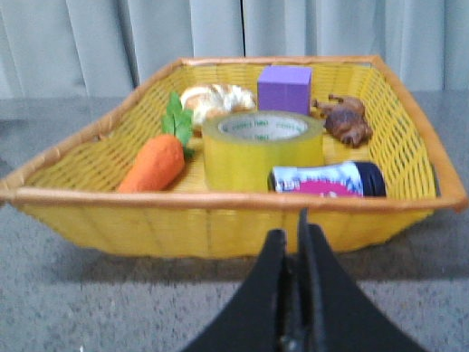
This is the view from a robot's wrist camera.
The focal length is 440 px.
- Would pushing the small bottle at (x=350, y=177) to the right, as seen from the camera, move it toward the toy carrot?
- No
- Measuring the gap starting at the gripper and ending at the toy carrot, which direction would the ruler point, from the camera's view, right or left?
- Left
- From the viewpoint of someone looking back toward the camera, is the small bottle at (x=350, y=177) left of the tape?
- Yes
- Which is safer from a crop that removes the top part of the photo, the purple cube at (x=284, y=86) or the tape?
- The tape
